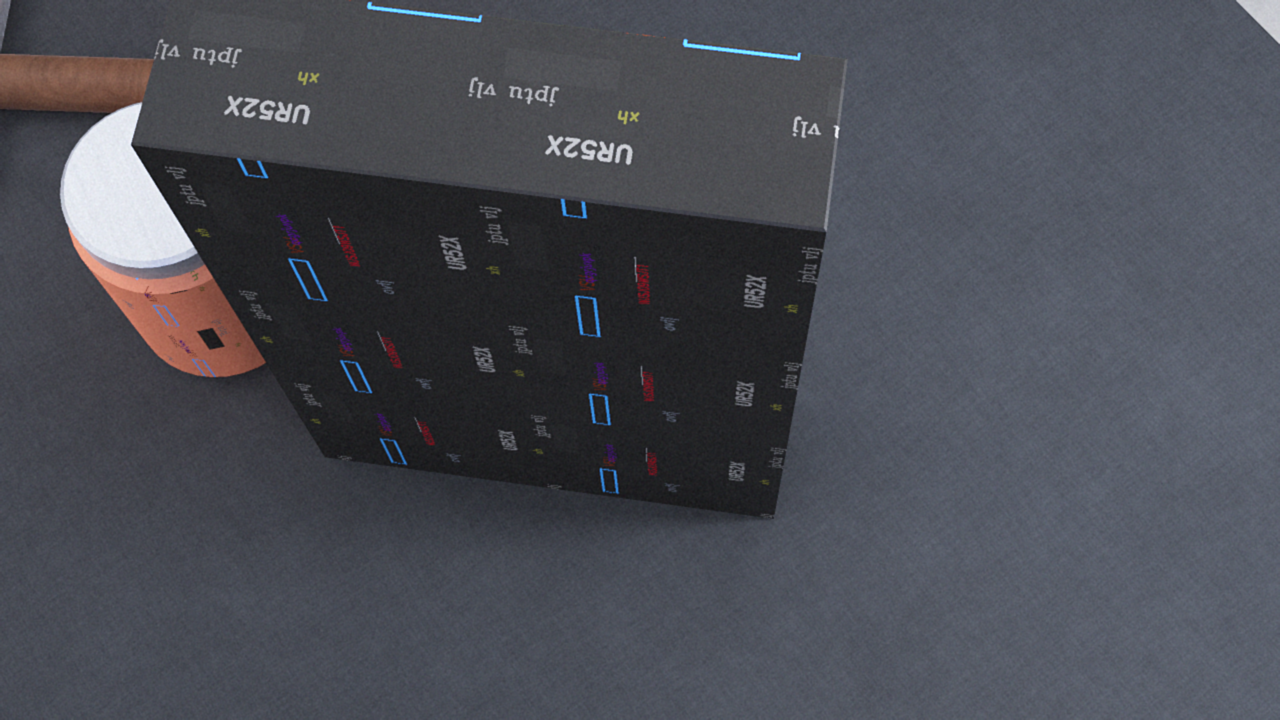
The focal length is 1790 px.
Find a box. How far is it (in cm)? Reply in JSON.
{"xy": [507, 236], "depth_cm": 51.3}
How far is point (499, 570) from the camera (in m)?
0.744
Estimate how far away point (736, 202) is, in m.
0.482
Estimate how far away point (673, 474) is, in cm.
70.9
